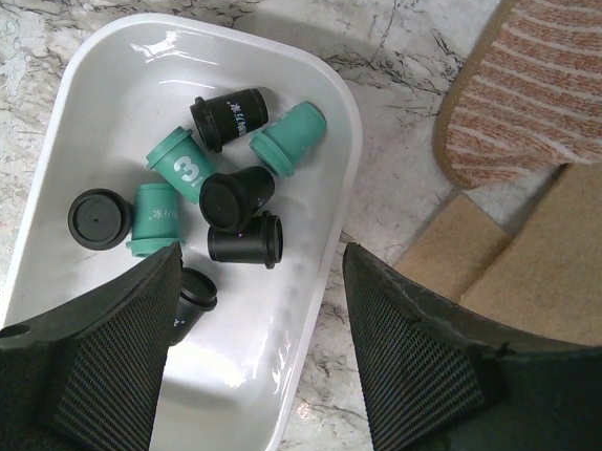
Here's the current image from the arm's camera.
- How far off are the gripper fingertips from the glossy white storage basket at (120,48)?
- approx. 15.5 centimeters
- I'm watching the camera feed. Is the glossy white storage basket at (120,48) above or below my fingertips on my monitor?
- above
